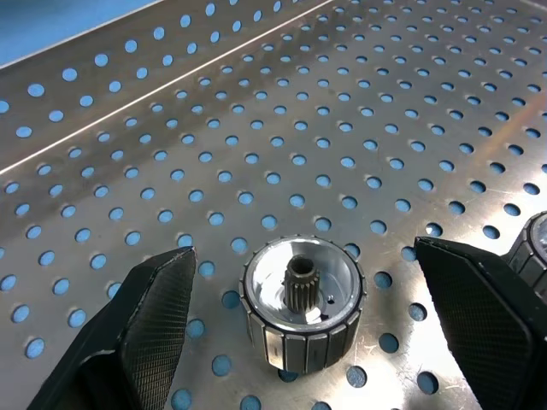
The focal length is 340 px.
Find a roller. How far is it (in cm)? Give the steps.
Pixel: (301, 302)
Opposite edges: (292, 236), (318, 370)
Size in the image = √((318 - 292)² + (370 - 236)²) = 136 px
True size ≈ 4.0 cm
Distance from the camera = focal length · true size / size in the image = 340 · 4.0 / 136 = 10.0 cm
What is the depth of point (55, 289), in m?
0.124
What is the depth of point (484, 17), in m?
0.217
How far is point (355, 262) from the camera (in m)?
0.099
